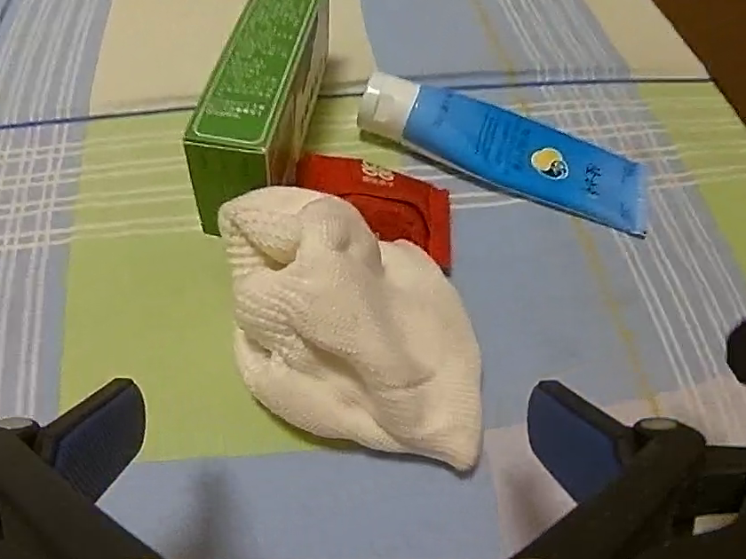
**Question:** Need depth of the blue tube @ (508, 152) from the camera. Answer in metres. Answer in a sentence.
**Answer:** The z-distance from the camera to the blue tube @ (508, 152) is 0.282 metres.

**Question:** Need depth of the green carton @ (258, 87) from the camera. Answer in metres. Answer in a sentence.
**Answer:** The z-distance from the camera to the green carton @ (258, 87) is 0.234 metres.

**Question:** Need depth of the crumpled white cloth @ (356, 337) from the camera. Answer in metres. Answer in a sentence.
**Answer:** The z-distance from the camera to the crumpled white cloth @ (356, 337) is 0.184 metres.

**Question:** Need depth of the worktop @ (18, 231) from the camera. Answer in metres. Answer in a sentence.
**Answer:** The z-distance from the camera to the worktop @ (18, 231) is 0.256 metres.

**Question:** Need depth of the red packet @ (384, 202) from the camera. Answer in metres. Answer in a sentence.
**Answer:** The z-distance from the camera to the red packet @ (384, 202) is 0.246 metres.

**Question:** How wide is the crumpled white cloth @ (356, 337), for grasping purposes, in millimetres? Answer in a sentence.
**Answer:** Side to side, the width of the crumpled white cloth @ (356, 337) is about 84 millimetres.

